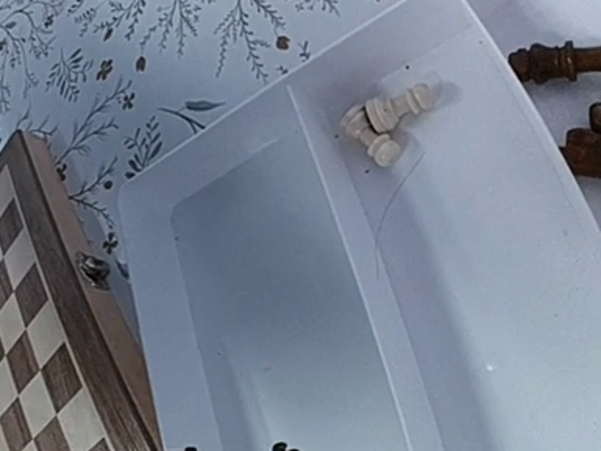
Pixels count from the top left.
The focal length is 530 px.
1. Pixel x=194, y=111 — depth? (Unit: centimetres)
28.9
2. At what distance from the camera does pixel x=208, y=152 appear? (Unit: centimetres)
24.5
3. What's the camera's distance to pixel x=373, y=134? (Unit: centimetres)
21.7
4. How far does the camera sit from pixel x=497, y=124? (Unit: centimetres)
20.1
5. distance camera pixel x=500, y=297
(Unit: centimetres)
18.8
